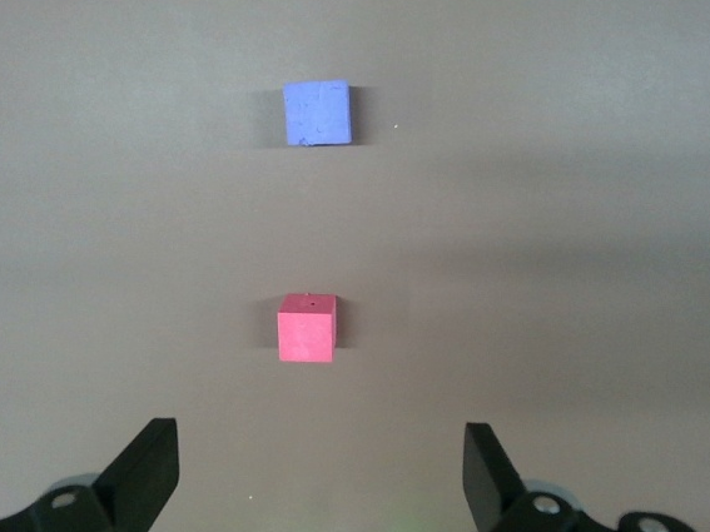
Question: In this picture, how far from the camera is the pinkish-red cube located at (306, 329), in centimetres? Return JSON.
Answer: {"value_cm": 53.6}

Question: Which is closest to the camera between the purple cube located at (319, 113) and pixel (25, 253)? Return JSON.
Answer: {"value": "purple cube located at (319, 113)"}

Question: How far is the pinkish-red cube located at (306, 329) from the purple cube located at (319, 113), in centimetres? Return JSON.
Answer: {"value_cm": 22.9}

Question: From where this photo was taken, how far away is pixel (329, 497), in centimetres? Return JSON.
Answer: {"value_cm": 67.1}

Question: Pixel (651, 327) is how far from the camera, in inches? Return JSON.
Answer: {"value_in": 22.9}

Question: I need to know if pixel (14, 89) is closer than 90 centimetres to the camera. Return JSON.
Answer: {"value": true}

